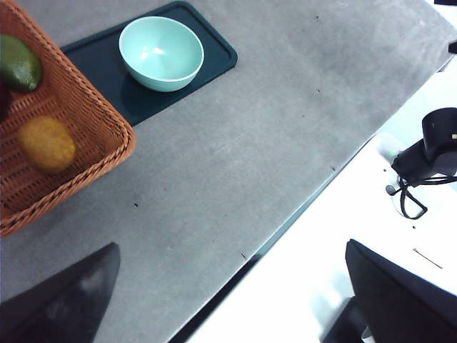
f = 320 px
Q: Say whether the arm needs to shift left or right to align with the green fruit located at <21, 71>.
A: left
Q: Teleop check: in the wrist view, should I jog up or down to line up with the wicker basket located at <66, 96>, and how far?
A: 1.3 centimetres up
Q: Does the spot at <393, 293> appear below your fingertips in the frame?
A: yes
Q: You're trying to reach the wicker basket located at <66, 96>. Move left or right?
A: left
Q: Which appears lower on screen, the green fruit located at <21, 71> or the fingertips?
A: the fingertips
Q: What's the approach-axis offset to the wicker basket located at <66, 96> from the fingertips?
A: 33.6 centimetres
